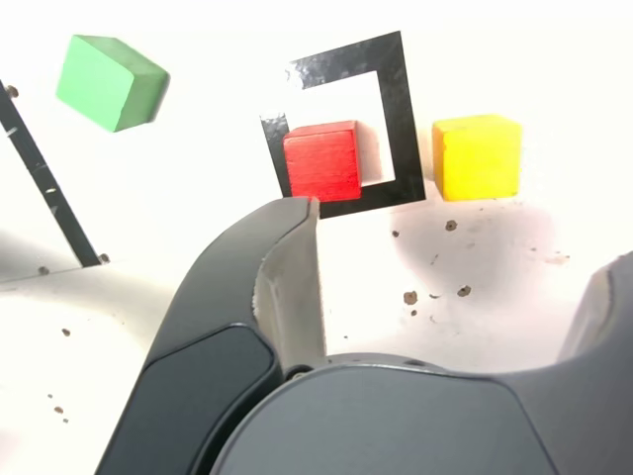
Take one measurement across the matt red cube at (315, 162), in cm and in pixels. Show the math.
Real span ~ 4.0 cm
Edges: (287, 165), (357, 159)
Span in the image = sqrt((357 - 287)**2 + (165 - 159)**2) = 70 px
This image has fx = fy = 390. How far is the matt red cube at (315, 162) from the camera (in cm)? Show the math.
Distance from the camera = focal length * real span / span in the image = 390 * 4.0 / 70 = 22.3 cm
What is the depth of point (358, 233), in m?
0.281
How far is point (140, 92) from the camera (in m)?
0.232
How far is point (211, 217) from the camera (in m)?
0.291
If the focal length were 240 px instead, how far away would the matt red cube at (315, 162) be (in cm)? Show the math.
Distance from the camera = focal length * real span / span in the image = 240 * 4.0 / 70 = 13.7 cm
